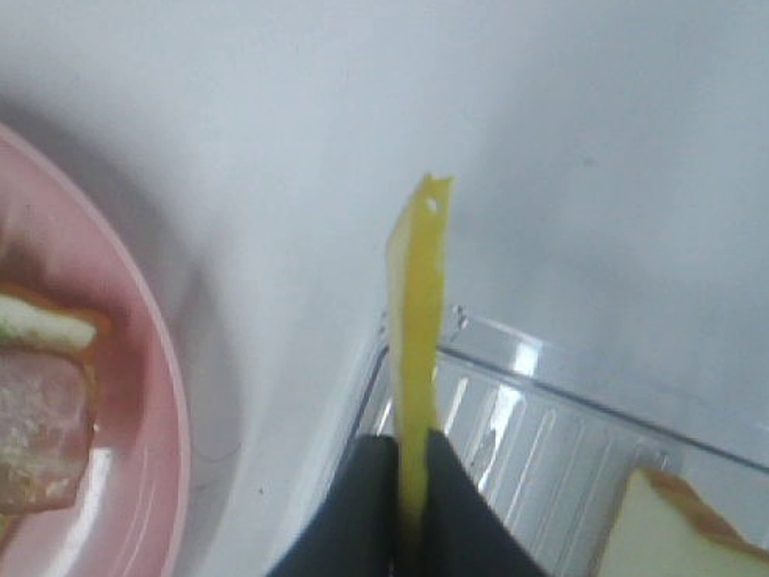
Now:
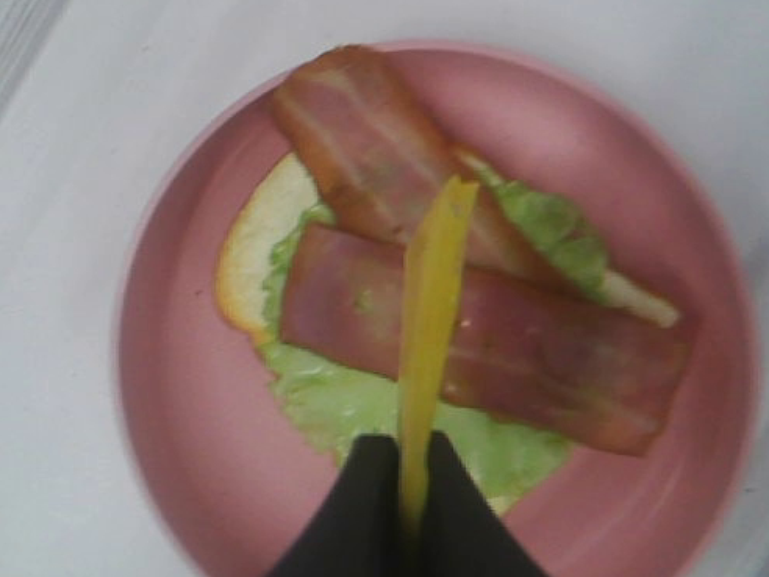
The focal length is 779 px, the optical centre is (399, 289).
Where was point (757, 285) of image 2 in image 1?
[220, 270]
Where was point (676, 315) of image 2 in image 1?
[91, 328]
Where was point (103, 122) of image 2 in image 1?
out of view
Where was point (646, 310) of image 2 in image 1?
[56, 334]
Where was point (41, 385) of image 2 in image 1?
out of view
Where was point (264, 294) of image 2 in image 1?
out of view
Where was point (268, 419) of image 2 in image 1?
out of view
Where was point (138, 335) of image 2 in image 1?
out of view
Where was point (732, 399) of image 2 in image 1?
[175, 412]
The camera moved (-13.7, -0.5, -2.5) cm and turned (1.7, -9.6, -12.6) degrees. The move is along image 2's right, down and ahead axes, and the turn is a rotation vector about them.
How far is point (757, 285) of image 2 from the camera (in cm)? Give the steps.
In image 1: (220, 270)
Lens distortion: small
Corrected for the turn = (220, 270) rotated by (-1.7, 9.6, 12.6) degrees = (358, 270)
Parallax in x = 358 - 757 = -399 px
Pixels from centre = 358 - 399 = -41 px
Depth = (focal length * move right - pixels from centre * move ahead) / parallax = (779 * (-13.7) - (-41) * (-2.5)) / (-399) = (-10672.3 - 102.5) / (-399) = -10774.8 / (-399) = 27.0 cm
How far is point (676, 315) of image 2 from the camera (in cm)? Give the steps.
In image 1: (91, 328)
Lens distortion: small
Corrected for the turn = (91, 328) rotated by (-1.7, 9.6, 12.6) degrees = (229, 298)
Parallax in x = 229 - 676 = -447 px
Pixels from centre = 229 - 399 = -170 px
Depth = (focal length * move right - pixels from centre * move ahead) / parallax = (779 * (-13.7) - (-170) * (-2.5)) / (-447) = (-10672.3 - 425) / (-447) = -11097.3 / (-447) = 24.8 cm
